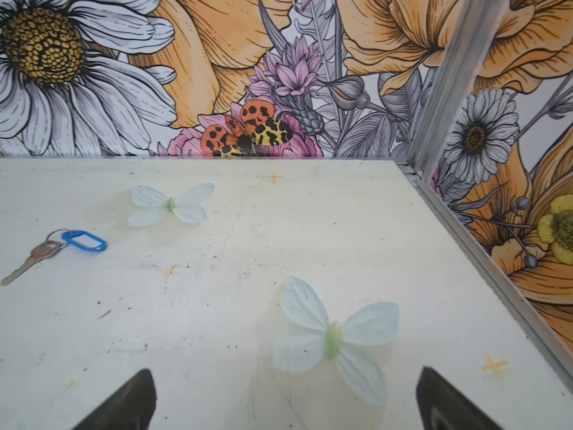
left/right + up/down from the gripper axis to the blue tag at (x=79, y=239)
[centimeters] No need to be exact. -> The sideways and vertical offset from the gripper's axis to the blue tag at (x=79, y=239) is 21 cm left and 4 cm down.
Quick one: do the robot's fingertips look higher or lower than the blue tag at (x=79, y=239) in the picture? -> In the picture, the robot's fingertips appear lower than the blue tag at (x=79, y=239).
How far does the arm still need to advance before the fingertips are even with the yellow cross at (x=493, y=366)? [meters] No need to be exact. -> Estimated 0.07 m.
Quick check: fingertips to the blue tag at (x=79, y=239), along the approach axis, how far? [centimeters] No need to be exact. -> That'd be 18 cm.
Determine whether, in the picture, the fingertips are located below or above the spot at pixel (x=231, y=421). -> In the picture, the fingertips are above the spot at pixel (x=231, y=421).
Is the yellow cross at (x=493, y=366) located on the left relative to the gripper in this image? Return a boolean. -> false
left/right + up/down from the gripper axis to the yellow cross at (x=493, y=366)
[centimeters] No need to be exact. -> Move the gripper 16 cm right and 9 cm down.
